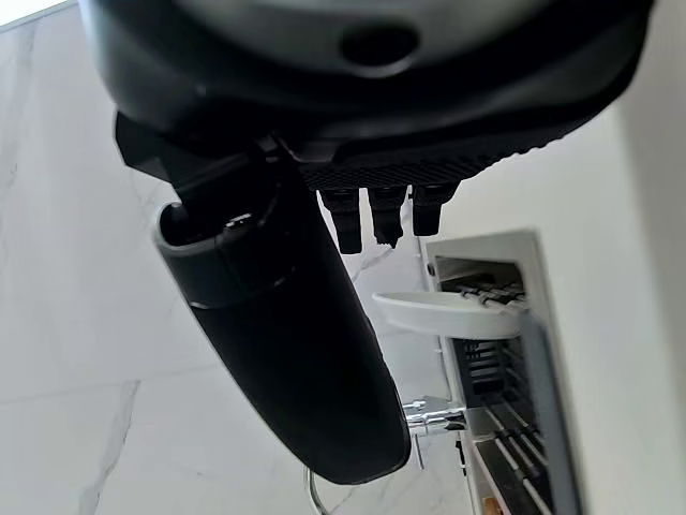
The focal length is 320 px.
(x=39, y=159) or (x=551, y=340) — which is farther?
(x=39, y=159)

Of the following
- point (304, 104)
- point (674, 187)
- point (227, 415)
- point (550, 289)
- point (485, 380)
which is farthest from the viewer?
point (227, 415)

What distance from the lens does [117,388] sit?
69.9 cm

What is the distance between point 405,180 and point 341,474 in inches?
3.09

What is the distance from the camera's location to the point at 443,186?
12.6cm

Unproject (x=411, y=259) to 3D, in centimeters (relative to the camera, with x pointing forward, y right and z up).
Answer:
(65.6, 14.2, 2.0)

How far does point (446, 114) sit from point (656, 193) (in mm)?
127

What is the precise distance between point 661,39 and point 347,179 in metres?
0.142

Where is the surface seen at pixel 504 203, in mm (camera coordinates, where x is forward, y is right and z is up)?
(251, 127, 51)

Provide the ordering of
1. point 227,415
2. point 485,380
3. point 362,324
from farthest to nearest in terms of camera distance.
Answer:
point 227,415
point 485,380
point 362,324

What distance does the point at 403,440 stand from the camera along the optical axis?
87 millimetres

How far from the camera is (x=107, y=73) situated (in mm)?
48

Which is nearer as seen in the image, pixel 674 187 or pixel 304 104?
pixel 304 104

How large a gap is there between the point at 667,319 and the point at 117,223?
2.697ft

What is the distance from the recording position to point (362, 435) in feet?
0.256

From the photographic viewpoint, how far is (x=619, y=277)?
144 millimetres

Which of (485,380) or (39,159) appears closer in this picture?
(485,380)

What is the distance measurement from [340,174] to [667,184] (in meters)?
0.135

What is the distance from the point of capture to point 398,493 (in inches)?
27.33

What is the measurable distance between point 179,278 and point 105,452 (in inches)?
35.57

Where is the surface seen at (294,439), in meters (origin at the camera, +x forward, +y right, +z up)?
(0.076, -0.011, -0.040)

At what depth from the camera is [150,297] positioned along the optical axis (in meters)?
0.680

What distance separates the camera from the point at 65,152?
2.263 ft
